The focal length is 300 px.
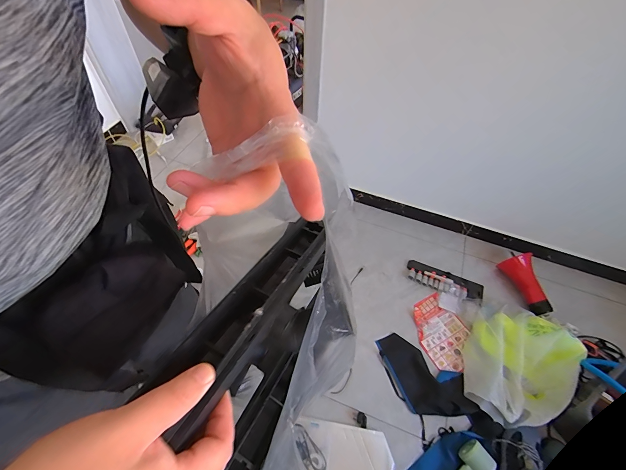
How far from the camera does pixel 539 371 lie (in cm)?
102.3

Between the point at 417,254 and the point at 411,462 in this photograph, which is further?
the point at 417,254

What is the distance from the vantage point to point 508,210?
1.320 meters

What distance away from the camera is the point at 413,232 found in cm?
148.3

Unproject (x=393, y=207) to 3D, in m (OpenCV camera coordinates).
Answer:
(0.400, -0.139, 1.511)

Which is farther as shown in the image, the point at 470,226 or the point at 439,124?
the point at 470,226

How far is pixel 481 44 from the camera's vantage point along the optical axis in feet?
2.434

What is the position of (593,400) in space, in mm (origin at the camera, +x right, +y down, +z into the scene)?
(913, 537, 991)

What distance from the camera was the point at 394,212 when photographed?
1.536 metres

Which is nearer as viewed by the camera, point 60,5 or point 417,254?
point 60,5

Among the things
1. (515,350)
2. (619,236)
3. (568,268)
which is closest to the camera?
(515,350)

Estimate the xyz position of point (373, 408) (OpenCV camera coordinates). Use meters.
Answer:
(0.204, 0.583, 1.023)

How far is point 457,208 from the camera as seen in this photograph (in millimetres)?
1414

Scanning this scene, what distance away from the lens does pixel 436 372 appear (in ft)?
3.565

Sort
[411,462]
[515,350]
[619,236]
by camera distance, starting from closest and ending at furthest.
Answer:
[411,462], [515,350], [619,236]

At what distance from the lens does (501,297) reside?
1.287 m

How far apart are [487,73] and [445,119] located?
28.0cm

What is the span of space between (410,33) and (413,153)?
55.4cm

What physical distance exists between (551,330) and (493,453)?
461 millimetres

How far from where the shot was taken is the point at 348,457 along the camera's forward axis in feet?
3.090

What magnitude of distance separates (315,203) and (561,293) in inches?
64.37

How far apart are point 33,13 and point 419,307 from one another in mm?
1301

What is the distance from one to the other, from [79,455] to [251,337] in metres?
0.118
